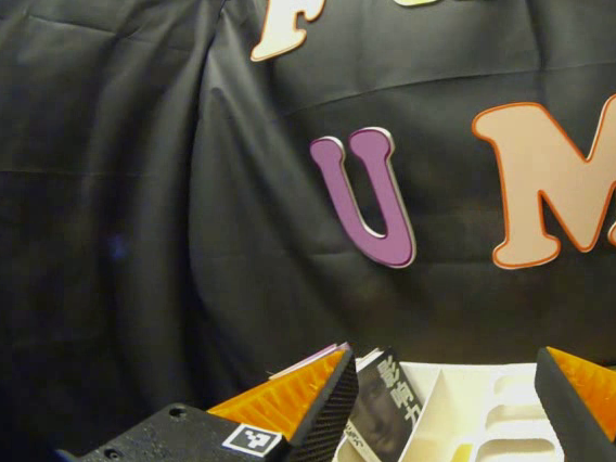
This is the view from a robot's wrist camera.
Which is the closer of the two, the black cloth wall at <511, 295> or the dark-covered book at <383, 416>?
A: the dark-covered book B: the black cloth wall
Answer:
A
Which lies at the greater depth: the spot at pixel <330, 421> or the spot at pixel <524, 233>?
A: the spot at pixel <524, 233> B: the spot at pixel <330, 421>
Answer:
A
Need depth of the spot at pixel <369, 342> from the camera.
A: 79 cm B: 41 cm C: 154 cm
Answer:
A
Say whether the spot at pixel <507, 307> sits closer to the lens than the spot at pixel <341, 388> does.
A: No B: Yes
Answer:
A
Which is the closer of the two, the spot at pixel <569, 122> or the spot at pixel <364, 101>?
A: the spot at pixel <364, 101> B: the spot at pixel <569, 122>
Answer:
B
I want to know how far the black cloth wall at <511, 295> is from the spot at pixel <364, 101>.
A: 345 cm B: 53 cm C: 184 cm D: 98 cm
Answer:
B
